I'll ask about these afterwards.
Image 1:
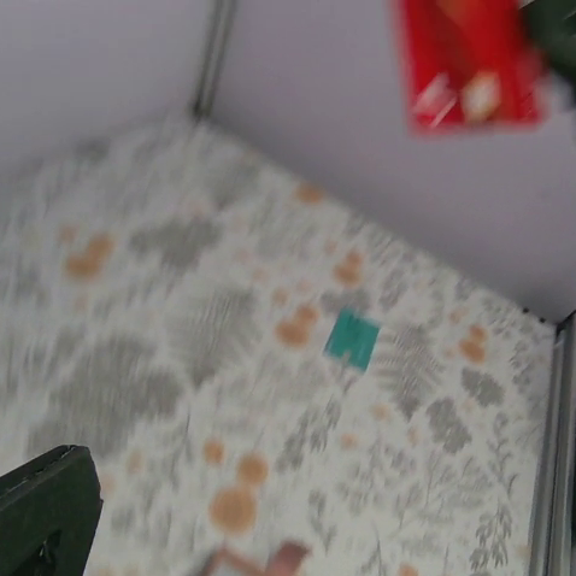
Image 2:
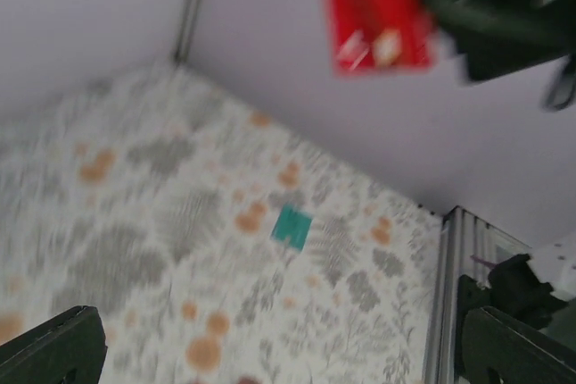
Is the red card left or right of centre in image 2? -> right
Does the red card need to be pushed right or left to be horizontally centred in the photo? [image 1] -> left
